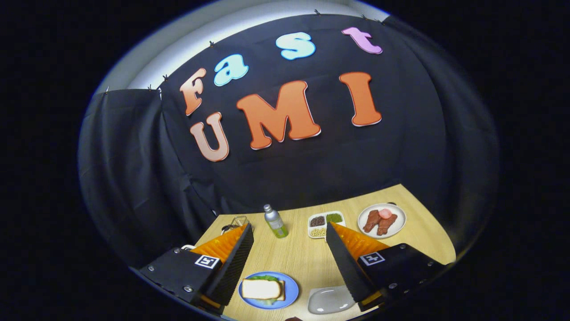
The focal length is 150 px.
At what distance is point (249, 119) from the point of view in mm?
627

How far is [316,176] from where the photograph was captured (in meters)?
0.693

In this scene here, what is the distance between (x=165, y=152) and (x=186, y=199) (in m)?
0.444

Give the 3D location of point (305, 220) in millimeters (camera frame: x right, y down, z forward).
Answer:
(79, 295, 650)

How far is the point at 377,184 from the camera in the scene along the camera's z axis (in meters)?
0.643

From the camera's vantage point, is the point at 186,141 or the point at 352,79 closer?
the point at 352,79

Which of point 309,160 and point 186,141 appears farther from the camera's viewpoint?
point 186,141

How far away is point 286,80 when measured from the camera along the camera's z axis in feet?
1.681

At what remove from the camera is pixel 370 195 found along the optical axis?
0.644 m

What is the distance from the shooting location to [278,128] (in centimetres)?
61.9

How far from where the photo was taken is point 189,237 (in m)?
0.818

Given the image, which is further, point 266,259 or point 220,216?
point 220,216

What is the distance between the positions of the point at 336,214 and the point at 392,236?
288mm

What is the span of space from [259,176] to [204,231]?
0.803m

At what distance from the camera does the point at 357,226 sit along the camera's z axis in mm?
498

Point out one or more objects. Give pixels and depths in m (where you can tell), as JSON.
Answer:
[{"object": "empty grey tray", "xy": [327, 299]}, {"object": "leafy greens", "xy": [266, 277]}, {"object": "blue plate", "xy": [290, 292]}, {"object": "bench", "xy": [303, 253], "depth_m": 0.450}]

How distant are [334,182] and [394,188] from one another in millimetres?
339

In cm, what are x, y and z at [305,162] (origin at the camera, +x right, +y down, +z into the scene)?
(7.7, -2.1, 67.2)
